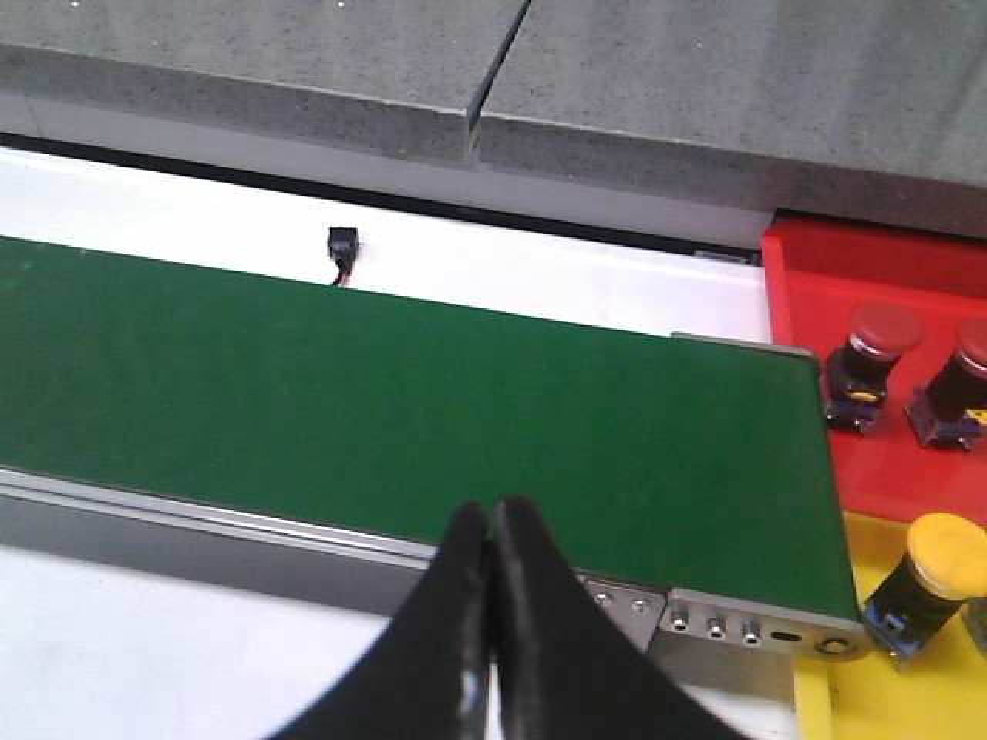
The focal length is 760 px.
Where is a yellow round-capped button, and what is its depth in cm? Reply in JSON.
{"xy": [947, 546], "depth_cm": 31.8}
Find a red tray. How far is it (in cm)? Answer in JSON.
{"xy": [824, 265], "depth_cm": 55.7}
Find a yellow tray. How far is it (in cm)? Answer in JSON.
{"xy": [858, 700], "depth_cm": 34.6}
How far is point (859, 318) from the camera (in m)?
0.418
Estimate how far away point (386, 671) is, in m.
0.071
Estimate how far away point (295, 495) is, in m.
0.329
